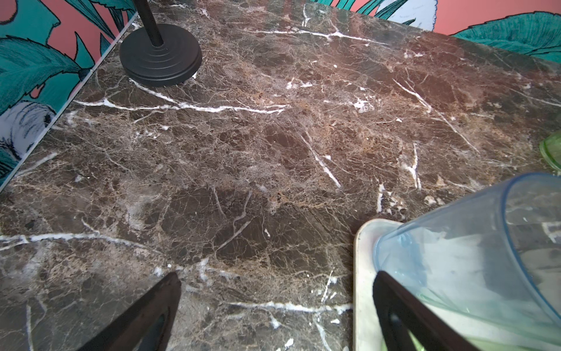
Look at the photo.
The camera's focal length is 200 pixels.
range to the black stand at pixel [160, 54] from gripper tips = 327 millimeters
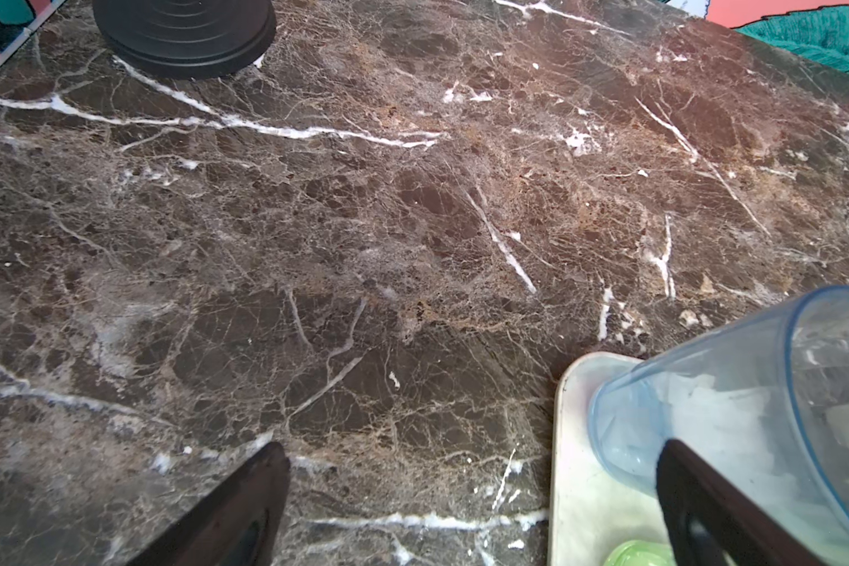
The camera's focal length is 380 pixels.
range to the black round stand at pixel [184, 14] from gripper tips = 332 millimeters
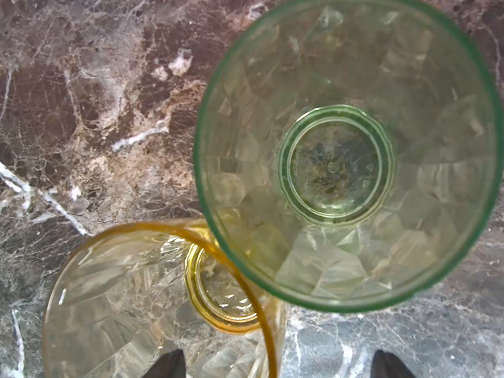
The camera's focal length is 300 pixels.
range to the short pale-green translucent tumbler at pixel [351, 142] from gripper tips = 118 millimeters
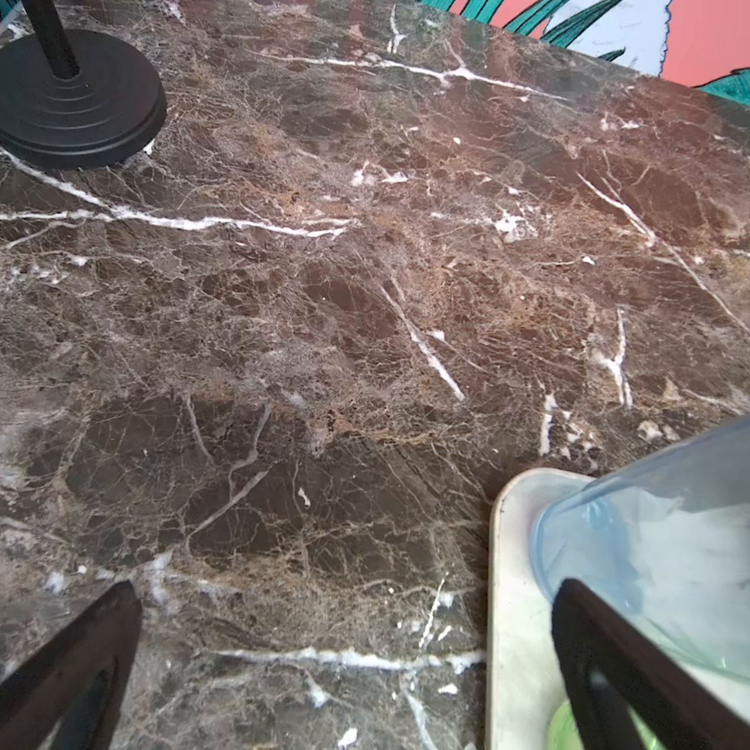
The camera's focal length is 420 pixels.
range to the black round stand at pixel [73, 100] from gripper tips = 325 millimeters
